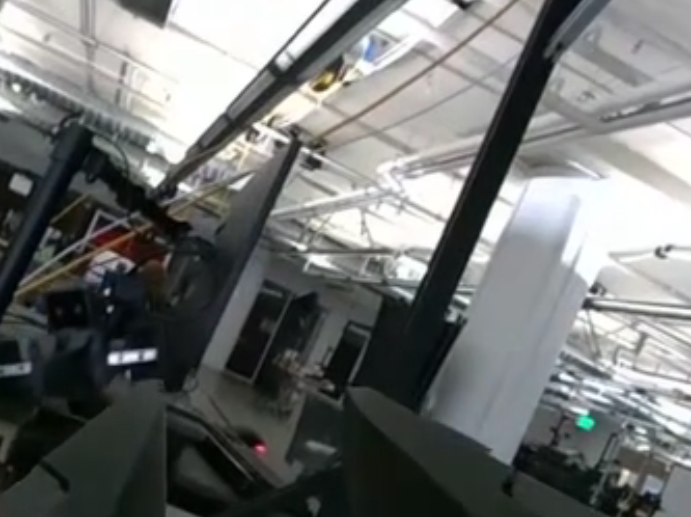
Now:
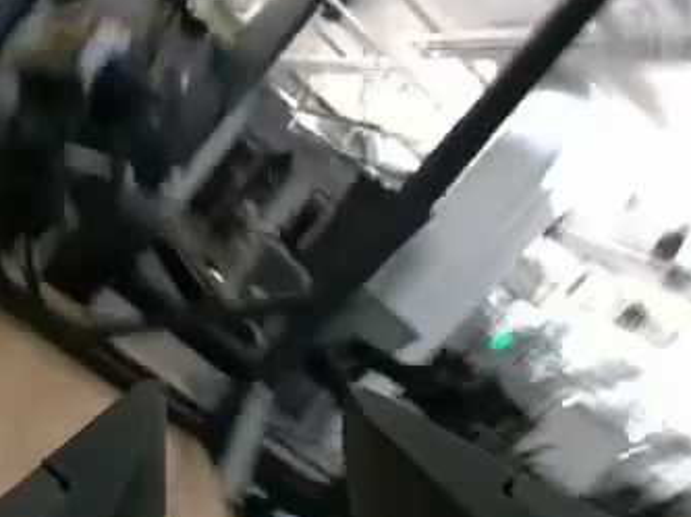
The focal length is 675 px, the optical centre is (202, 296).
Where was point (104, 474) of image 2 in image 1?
on the gripper
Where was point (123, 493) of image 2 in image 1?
on the gripper
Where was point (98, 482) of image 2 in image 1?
on the gripper
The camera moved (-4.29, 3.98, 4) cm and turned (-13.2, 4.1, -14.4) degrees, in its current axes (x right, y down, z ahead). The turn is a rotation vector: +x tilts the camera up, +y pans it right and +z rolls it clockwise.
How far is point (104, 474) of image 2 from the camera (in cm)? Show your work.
In image 1: it moves with the camera, so can't triangulate
Depth by eye: about 7.3 cm
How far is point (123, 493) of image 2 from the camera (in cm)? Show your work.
In image 1: it moves with the camera, so can't triangulate
Depth by eye: about 7.0 cm
